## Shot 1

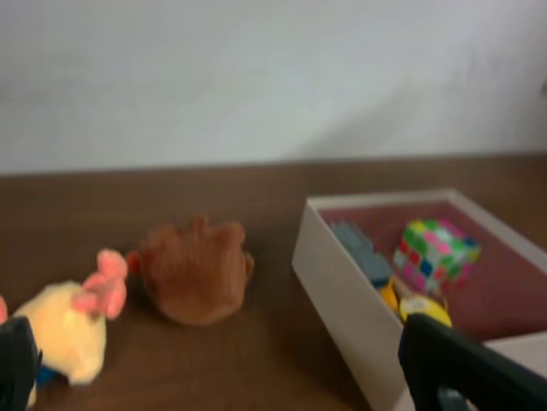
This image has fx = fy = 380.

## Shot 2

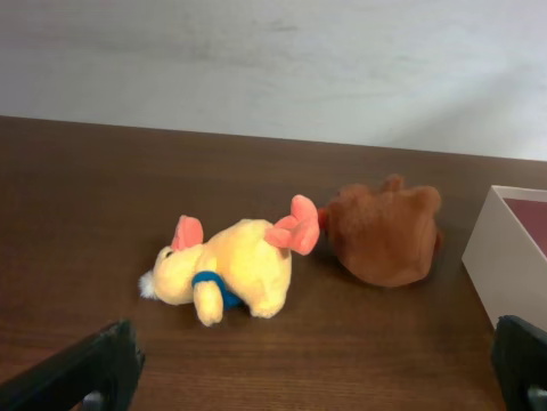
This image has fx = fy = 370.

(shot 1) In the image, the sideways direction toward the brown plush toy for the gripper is left.
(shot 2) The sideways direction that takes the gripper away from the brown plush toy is left.
